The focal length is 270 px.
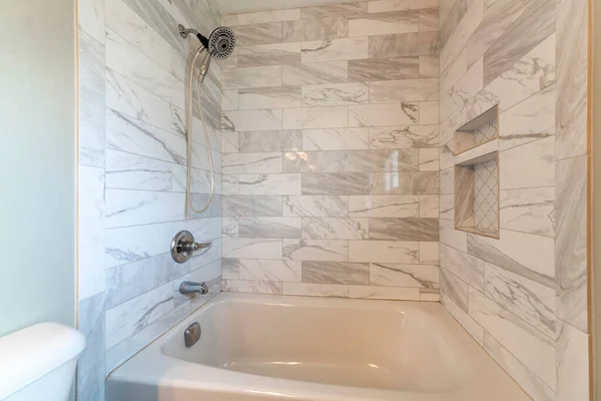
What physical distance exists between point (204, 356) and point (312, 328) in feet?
1.98

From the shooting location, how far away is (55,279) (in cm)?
73

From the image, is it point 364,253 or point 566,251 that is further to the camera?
point 364,253

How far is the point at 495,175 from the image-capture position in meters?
1.18

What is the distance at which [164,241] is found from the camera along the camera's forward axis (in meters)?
1.23

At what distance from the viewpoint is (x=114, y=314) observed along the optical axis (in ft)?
3.13

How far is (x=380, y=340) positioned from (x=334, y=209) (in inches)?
31.5

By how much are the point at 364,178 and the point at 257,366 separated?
1288 millimetres

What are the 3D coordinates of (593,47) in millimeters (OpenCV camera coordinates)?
(630, -328, 575)

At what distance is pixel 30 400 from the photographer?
1.76 ft

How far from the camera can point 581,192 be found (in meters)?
0.61

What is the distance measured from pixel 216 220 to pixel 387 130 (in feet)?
3.97

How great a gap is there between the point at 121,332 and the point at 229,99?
4.69ft

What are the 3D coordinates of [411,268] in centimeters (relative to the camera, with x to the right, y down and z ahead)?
(67, 41, 162)

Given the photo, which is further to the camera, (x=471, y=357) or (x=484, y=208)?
(x=484, y=208)

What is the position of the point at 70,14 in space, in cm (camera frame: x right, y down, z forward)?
(-68, -55, 79)

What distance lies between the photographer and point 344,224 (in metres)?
1.68

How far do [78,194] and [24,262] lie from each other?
0.22m

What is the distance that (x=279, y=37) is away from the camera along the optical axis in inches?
68.6

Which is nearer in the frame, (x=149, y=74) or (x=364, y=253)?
(x=149, y=74)

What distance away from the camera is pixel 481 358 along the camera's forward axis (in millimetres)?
1007

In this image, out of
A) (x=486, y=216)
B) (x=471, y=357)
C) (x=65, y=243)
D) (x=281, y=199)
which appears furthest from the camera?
(x=281, y=199)

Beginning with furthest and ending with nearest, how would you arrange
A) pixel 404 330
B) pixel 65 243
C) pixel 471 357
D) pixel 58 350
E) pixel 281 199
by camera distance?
pixel 281 199 → pixel 404 330 → pixel 471 357 → pixel 65 243 → pixel 58 350
